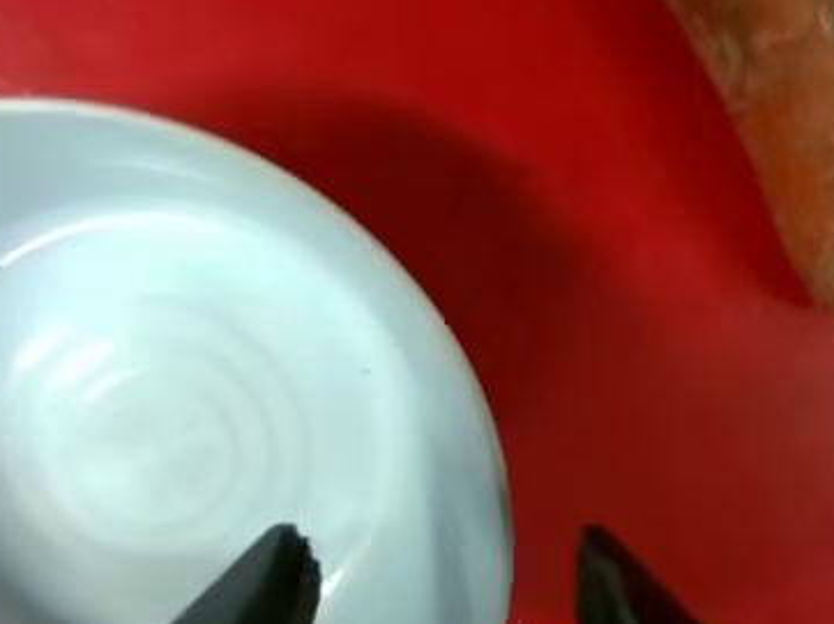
(1) Quick one: is the small pale blue bowl at pixel (x=54, y=413) leftward of the tool tip? Write 1 for yes and 0 for no.
Solution: 1
(2) how much further does the gripper need to advance to be level with the small pale blue bowl at pixel (x=54, y=413)
No need to be exact. Tell me briefly.
Solution: Roughly 3cm.
